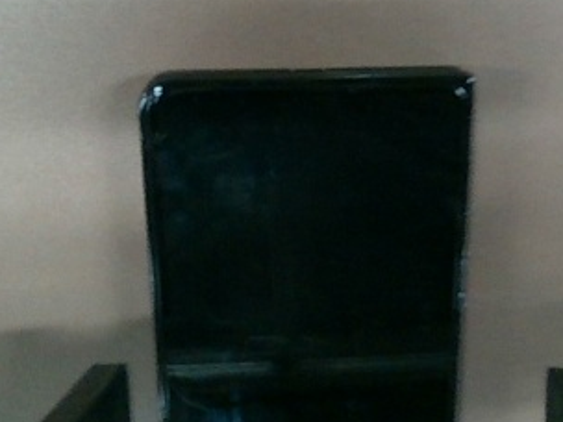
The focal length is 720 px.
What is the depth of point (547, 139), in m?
0.176
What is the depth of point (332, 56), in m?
0.160
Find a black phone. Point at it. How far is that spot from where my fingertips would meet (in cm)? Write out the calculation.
Where the fingertips would meet: at (338, 384), depth ≈ 16.4 cm
Black phone: at (310, 189), depth ≈ 14.6 cm
Ahead = object depth - fingertip depth = 14.6 - 16.4 = -1.8 cm
Right of the fingertips ≈ -0.5 cm
Down from the fingertips ≈ -4.7 cm
Total distance = √(ahead² + right² + down²) = √((-1.8)² + (-0.5)² + (-4.7)²) = 5.1 cm
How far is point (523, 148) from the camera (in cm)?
17.6
